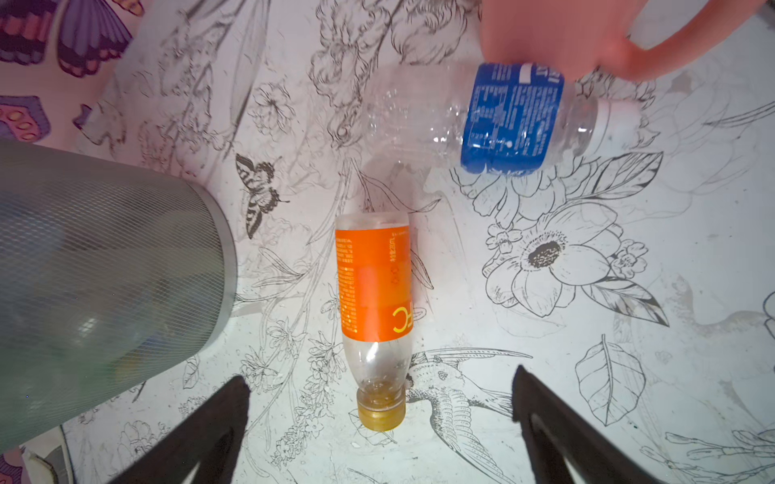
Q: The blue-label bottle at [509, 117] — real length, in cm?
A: 19.4
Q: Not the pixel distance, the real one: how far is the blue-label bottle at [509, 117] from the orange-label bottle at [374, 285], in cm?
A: 12.9
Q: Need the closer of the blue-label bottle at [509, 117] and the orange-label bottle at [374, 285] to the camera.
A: blue-label bottle
